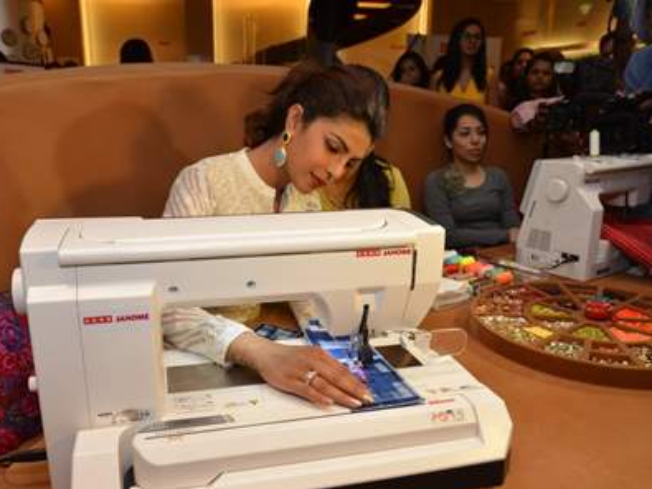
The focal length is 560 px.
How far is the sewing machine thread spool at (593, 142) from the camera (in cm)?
169.7
